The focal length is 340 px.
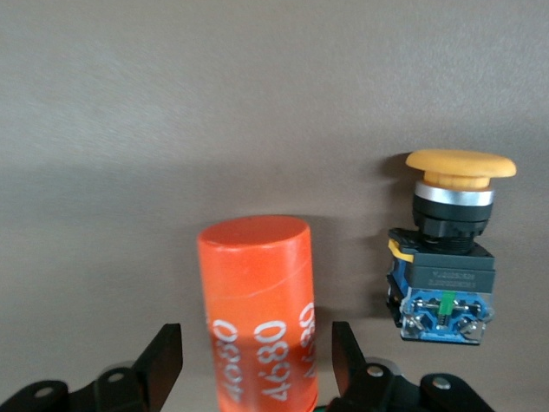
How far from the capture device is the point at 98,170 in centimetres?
15.7

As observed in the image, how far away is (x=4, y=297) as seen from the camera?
17.3 cm

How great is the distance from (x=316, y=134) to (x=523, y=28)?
9.2cm

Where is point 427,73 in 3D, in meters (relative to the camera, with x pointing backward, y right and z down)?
(-0.139, 0.064, -0.055)

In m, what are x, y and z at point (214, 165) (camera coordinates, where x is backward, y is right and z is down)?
(-0.153, -0.027, -0.018)

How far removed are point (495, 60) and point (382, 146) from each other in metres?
0.056

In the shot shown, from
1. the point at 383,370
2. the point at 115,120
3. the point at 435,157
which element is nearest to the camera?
the point at 383,370

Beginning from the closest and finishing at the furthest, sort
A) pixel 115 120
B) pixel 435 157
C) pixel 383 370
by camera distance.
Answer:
pixel 383 370 < pixel 435 157 < pixel 115 120

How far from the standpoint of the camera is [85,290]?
16.9cm

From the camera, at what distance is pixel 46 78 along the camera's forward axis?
150 millimetres

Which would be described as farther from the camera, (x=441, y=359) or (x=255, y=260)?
(x=441, y=359)

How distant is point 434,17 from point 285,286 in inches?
4.83

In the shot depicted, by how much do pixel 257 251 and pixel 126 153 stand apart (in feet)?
0.267

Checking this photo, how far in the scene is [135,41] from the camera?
5.68 inches

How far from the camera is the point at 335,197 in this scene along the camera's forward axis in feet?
0.500

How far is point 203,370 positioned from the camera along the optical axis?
174mm

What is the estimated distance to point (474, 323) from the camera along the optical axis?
13.4cm

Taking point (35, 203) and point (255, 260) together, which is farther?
point (35, 203)

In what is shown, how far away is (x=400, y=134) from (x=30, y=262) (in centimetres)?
18.8

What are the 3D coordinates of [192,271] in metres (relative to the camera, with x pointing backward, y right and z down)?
(-0.164, -0.040, 0.032)

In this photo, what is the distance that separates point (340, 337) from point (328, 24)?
5.10 inches

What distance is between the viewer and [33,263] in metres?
0.168

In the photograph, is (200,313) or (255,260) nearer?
(255,260)
